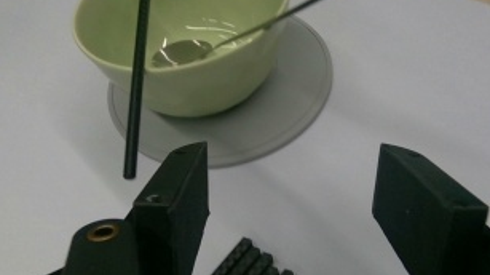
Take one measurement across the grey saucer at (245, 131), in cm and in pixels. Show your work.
Real size ≈ 13.9 cm
Edges: (157, 159), (330, 56)
Size in pixels = √((330 − 157)² + (159 − 56)²) = 201 px
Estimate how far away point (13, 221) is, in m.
0.20
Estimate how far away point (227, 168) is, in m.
0.21
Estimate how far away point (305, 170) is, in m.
0.20
